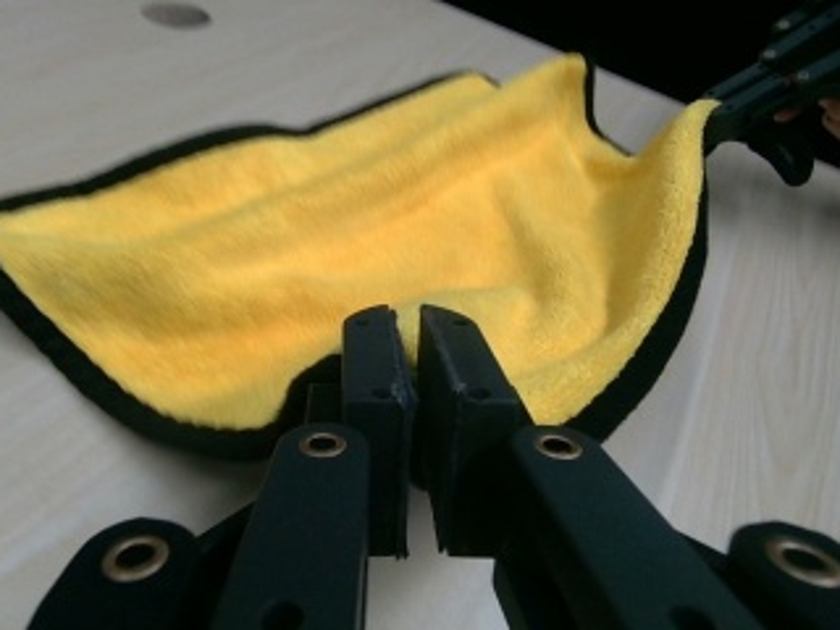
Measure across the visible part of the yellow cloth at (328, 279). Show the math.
Actual size ≈ 27.7 cm
Opposite edges: (57, 327), (695, 215)
Apparent size = √((695 - 57)² + (327 - 215)²) = 648 px
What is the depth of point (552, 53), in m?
0.52
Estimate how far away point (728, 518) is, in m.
0.21
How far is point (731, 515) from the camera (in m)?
0.21
